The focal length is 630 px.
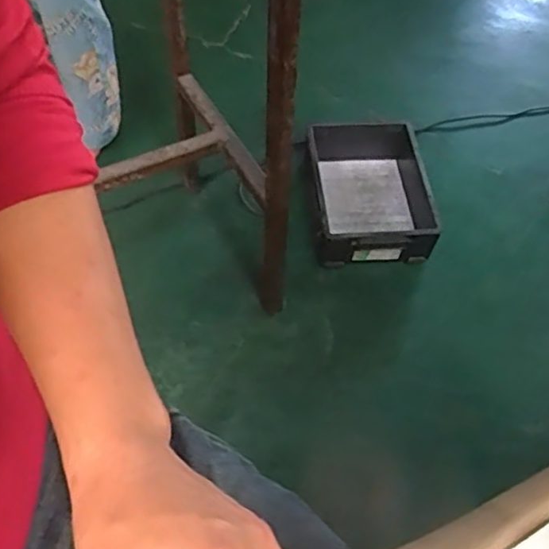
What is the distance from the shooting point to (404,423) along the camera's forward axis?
1.19 metres

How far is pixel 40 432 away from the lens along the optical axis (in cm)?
37.0

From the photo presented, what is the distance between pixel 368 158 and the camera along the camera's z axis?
5.121 feet

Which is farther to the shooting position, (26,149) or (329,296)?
(329,296)

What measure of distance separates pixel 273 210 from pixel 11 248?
75.3 cm

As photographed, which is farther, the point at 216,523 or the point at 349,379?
the point at 349,379

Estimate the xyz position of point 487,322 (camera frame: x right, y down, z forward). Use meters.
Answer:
(0.479, 0.109, 1.395)

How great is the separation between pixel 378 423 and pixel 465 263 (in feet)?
1.69

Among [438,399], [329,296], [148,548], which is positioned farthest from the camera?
[329,296]

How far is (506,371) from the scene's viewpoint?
1298 millimetres

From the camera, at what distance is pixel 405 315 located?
1384 mm

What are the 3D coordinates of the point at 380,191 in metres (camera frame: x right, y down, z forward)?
(0.260, -0.203, 1.511)

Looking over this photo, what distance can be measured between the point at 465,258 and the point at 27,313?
1350 millimetres

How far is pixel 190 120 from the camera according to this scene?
1278 millimetres

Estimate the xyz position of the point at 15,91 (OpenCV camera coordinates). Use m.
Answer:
(-0.119, -0.084, 0.293)

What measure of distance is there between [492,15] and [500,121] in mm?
675

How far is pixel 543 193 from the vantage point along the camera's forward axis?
1630mm

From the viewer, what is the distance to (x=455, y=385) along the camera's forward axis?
49.42 inches

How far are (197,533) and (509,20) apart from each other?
92.94 inches

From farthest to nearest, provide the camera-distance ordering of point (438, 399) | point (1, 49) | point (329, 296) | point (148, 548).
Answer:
point (329, 296)
point (438, 399)
point (1, 49)
point (148, 548)

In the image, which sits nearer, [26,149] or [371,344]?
[26,149]

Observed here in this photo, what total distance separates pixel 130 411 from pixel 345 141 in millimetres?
1359

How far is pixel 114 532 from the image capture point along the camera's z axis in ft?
0.81
